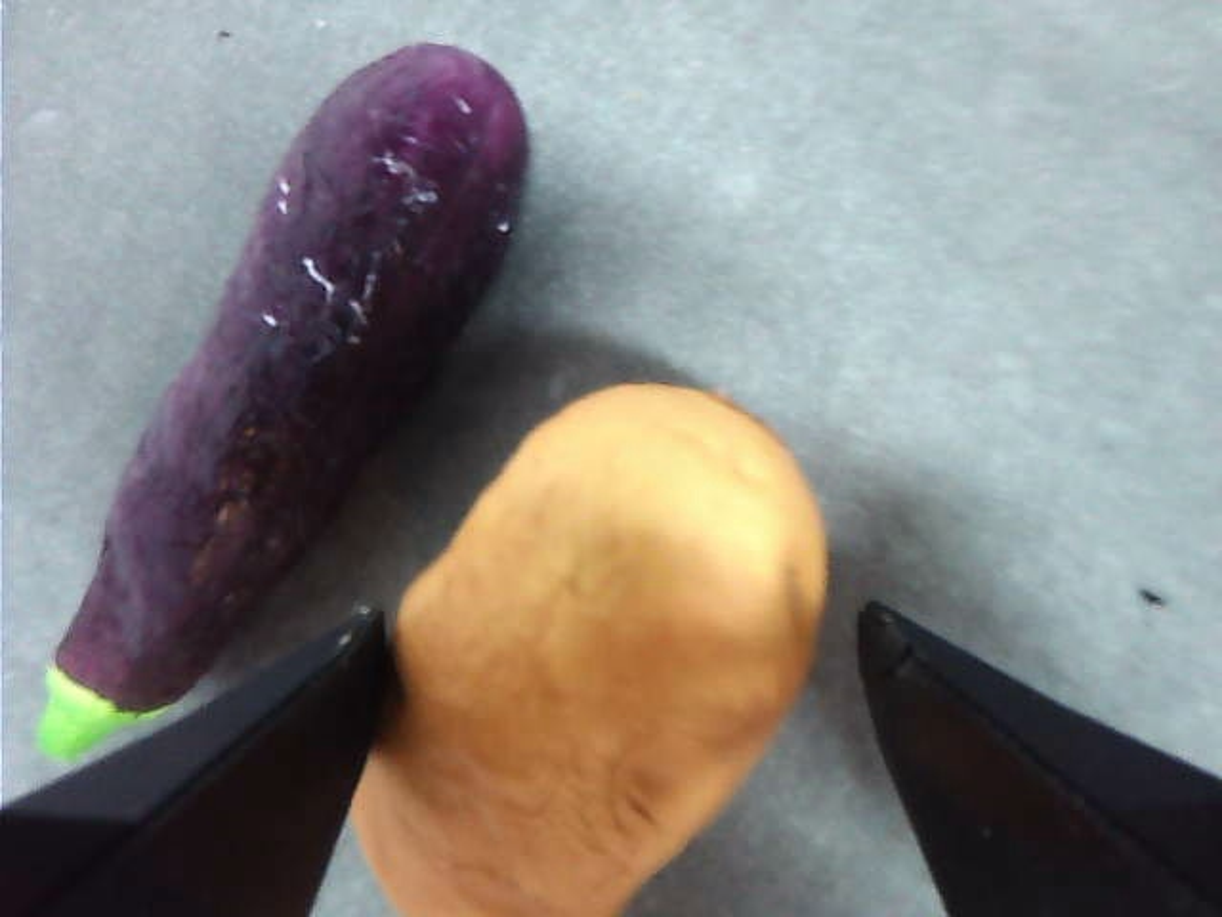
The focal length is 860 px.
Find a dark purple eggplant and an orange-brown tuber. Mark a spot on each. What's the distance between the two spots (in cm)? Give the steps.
Dark purple eggplant: at (308, 365), depth ~ 16.4 cm
Orange-brown tuber: at (600, 633), depth ~ 11.2 cm
Gap across the image ~ 6.9 cm
Depth gap = 16.4 - 11.2 = 5.2 cm
Straight-line distance = sqrt(gap across the image**2 + depth gap**2) = sqrt(6.9**2 + 5.2**2) = 8.6 cm
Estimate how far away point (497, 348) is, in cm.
19.2
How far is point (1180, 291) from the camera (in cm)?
15.3
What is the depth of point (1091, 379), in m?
0.156
